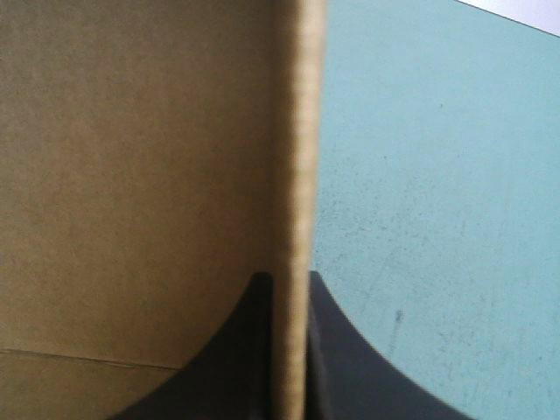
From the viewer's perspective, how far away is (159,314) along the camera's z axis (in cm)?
17.3

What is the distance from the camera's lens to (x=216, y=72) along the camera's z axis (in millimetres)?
152

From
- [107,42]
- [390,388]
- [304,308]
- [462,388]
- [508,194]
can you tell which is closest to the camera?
[390,388]

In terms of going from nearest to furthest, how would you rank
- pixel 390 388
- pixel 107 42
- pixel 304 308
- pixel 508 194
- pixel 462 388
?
pixel 390 388 < pixel 304 308 < pixel 107 42 < pixel 462 388 < pixel 508 194

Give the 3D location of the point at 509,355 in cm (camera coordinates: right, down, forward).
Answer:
(20.1, 14.5, 38.0)

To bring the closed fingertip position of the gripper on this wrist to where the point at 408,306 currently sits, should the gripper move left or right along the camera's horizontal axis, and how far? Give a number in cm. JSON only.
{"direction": "right", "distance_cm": 11.1}

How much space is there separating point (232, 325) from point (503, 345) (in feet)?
1.227

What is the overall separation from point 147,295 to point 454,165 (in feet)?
1.138

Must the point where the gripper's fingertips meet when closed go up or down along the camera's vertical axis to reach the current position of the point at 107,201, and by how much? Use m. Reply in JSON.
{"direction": "up", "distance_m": 0.028}

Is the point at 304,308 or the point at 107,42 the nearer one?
the point at 304,308

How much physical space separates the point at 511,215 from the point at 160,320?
14.55 inches

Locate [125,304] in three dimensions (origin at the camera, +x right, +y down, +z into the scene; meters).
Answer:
(-0.061, 0.045, 0.172)

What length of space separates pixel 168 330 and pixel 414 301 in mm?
265

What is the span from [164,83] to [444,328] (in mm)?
330

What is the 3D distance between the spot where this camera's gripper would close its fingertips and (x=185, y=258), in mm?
59

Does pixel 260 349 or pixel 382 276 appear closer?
pixel 260 349

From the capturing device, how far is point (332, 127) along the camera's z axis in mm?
418

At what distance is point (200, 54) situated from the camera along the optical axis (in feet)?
0.495

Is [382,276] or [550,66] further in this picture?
[550,66]

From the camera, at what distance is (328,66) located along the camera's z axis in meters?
0.436

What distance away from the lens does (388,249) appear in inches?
15.37

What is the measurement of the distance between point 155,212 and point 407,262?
28.4 centimetres

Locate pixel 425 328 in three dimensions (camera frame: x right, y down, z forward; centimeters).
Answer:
(12.6, 12.0, 37.5)

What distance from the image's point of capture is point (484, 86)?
46.3cm

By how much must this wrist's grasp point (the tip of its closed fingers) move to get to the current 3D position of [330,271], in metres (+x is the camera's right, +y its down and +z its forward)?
(0.043, 0.039, 0.253)

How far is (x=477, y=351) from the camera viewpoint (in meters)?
0.376

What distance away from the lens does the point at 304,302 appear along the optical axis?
0.098 m
